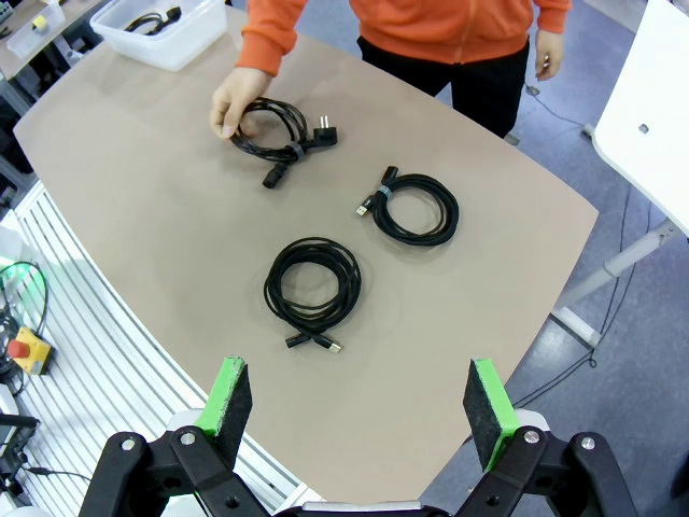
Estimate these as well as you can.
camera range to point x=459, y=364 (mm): 486
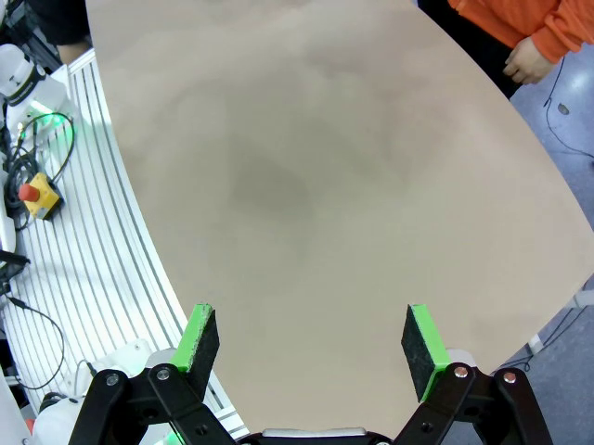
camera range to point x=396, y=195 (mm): 438
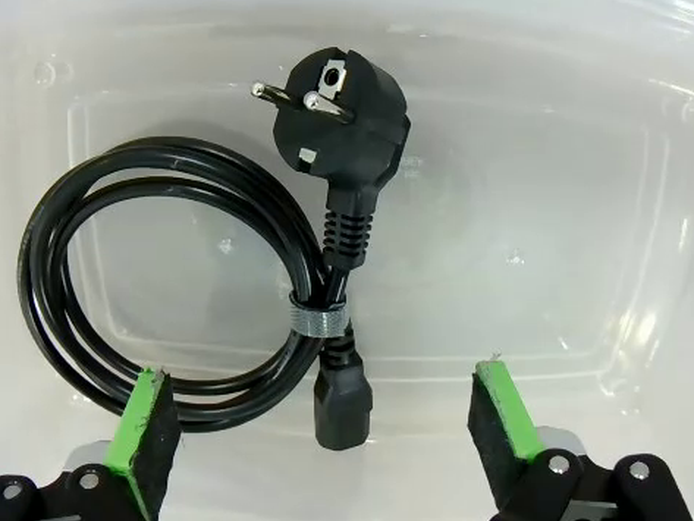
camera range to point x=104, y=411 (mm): 235
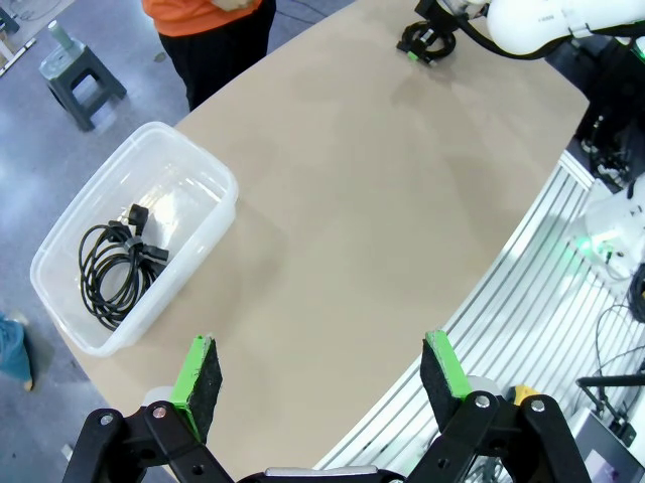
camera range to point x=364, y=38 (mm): 713
